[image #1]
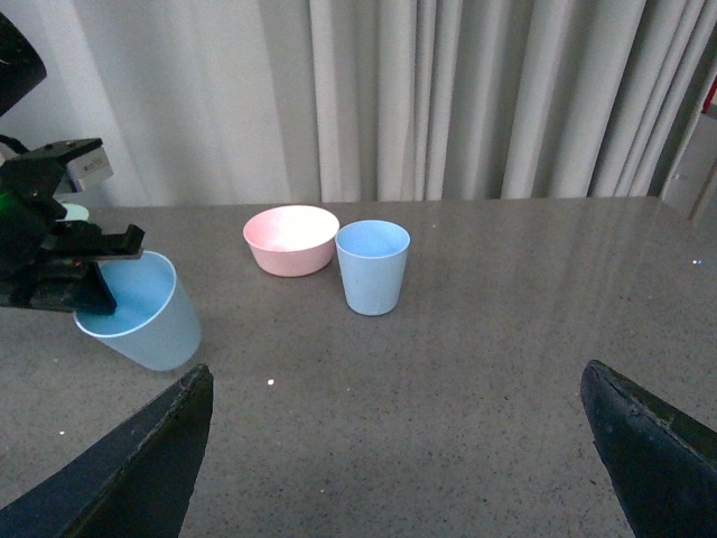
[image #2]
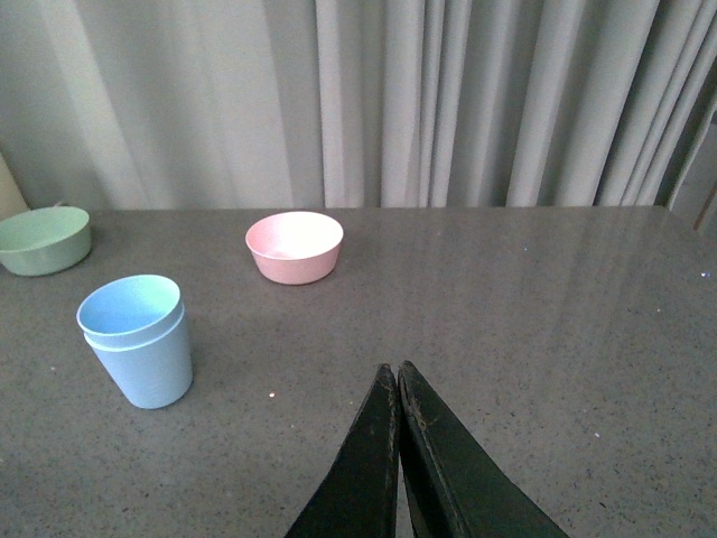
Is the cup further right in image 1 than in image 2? yes
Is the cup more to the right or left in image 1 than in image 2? right
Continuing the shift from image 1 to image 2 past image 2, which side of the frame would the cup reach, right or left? left
